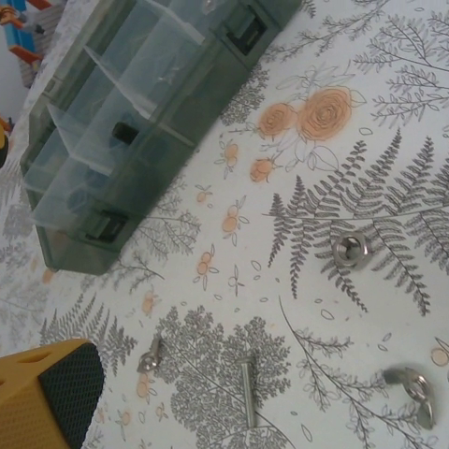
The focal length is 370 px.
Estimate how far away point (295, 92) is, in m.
0.27
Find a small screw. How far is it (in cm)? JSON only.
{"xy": [245, 362], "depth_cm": 21.4}
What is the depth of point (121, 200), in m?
0.29
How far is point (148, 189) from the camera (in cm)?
30.3
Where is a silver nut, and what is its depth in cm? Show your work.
Location: (349, 248)
Edges: (332, 250), (369, 250)
Span in the image = 369 - 332 = 37 px
Actual span ≈ 2.0 cm
Depth = focal length · actual span / span in the image = 370 · 2.0 / 37 = 20.0 cm
